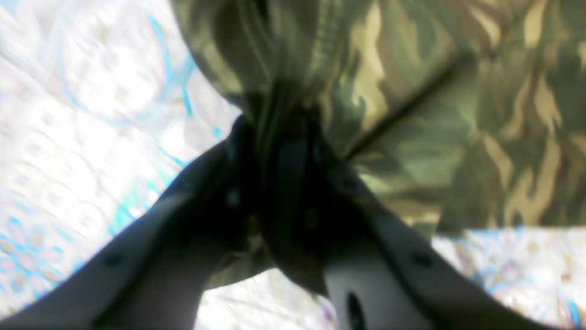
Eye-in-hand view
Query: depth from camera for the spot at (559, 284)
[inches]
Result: It's about 10.1 inches away.
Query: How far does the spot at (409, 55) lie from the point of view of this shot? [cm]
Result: Close to 20.3 centimeters.
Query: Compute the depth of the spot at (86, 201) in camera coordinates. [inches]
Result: 9.9 inches or so.
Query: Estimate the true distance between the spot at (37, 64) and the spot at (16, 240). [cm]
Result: Close to 14.6 centimeters.
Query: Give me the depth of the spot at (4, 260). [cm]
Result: Roughly 26.5 centimeters from the viewpoint.
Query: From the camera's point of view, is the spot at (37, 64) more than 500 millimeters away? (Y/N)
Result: N
